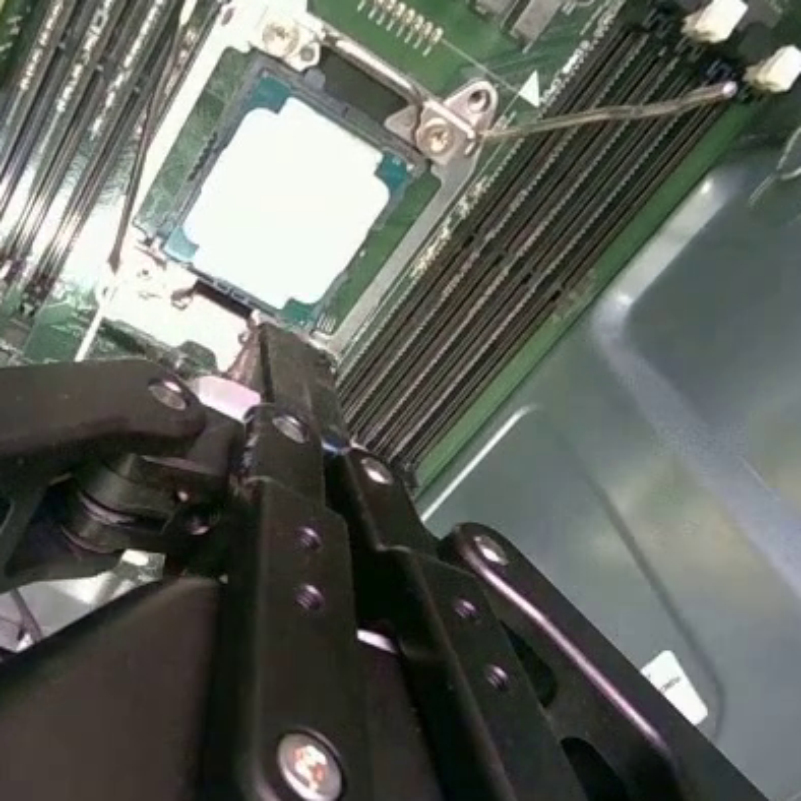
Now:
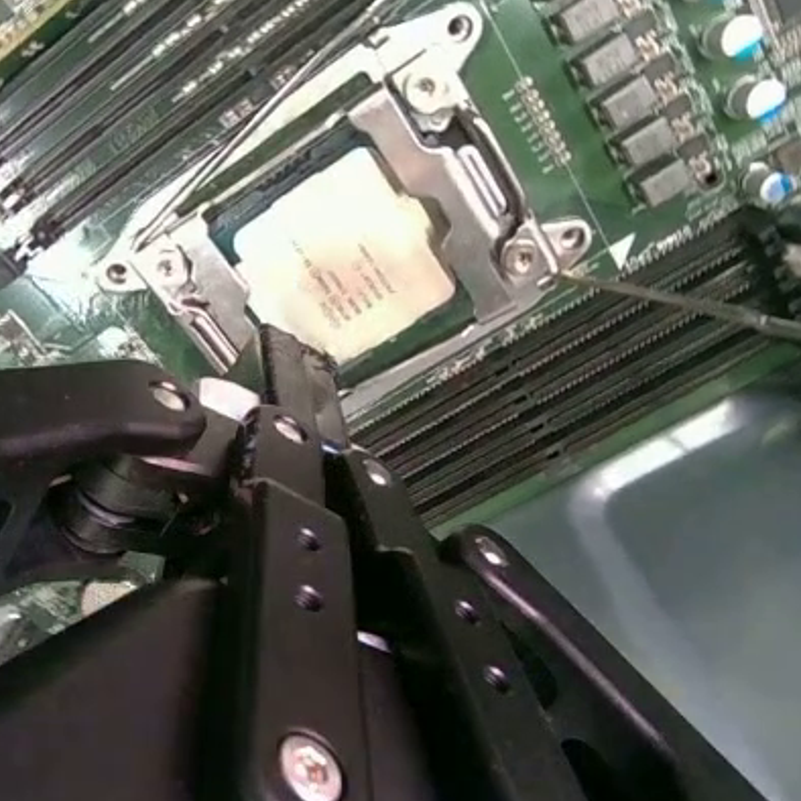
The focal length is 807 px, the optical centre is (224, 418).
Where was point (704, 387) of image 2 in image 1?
[670, 179]
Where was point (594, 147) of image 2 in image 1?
[460, 13]
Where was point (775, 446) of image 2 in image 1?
[763, 203]
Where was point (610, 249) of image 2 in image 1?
[520, 93]
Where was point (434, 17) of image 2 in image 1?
out of view
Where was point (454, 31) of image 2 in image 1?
out of view
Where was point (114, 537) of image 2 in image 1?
on the gripper
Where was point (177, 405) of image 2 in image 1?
on the gripper
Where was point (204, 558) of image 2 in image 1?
on the gripper
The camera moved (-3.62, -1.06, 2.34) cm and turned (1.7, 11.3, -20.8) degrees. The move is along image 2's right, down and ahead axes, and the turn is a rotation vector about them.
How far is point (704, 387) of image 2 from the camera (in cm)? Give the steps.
In image 1: (670, 179)
Lens distortion: small
Corrected for the turn = (670, 179) rotated by (-1.7, -11.3, 20.8) degrees = (526, 355)
Shift in x = 526 - 704 = -178 px
Pixels from centre = 526 - 224 = 302 px
Depth = (focal length × move right - pixels from centre × move ahead) / shift = (807 × (-3.62) - 302 × 2.34) / (-178) = (-2921.34 - 706.68) / (-178) = -3628.02 / (-178) = 20.4 cm
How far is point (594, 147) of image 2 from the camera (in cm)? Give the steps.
In image 1: (460, 13)
Lens distortion: small
Corrected for the turn = (460, 13) rotated by (-1.7, -11.3, 20.8) degrees = (410, 137)
Shift in x = 410 - 594 = -184 px
Pixels from centre = 410 - 224 = 186 px
Depth = (focal length × move right - pixels from centre × move ahead) / shift = (807 × (-3.62) - 186 × 2.34) / (-184) = (-2921.34 - 435.24) / (-184) = -3356.58 / (-184) = 18.2 cm
